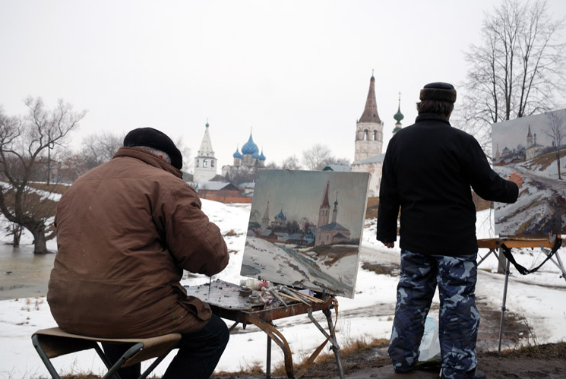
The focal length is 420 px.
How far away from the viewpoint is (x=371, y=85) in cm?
6011

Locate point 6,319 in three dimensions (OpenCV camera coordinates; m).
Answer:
(-5.36, 2.52, 8.20)

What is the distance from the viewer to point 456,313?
9.29 ft

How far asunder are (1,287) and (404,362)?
15.0m

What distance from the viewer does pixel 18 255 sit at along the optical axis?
2072cm

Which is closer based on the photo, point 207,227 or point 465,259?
point 207,227

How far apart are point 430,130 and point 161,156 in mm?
1853

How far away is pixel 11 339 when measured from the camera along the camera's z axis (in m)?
6.23

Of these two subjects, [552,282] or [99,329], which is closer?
[99,329]

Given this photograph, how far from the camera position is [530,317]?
20.3 feet

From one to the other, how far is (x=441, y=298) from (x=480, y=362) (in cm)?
98

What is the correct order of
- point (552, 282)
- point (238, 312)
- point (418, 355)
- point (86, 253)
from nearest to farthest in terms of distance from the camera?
1. point (86, 253)
2. point (238, 312)
3. point (418, 355)
4. point (552, 282)

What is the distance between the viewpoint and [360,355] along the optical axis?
4588mm

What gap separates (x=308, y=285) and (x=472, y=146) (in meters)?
1.56

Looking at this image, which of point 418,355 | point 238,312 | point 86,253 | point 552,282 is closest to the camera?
point 86,253

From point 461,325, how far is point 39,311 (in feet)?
29.2

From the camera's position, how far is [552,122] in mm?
3983

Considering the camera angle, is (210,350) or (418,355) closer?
(210,350)

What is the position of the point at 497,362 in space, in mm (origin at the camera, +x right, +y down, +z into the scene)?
(1790, 1447, 3496)

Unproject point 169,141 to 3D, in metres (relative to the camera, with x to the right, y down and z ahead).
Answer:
(-0.66, -0.28, 2.45)

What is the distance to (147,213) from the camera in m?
2.08

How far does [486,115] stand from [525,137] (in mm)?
8240

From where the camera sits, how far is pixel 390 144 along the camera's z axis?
3248mm
